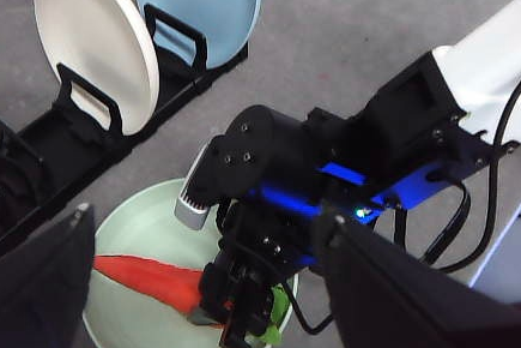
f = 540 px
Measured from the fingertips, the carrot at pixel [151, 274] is 0.404 m away.
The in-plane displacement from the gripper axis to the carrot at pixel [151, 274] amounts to 0.052 m left and 0.251 m down.
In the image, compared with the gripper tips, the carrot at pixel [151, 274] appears lower.
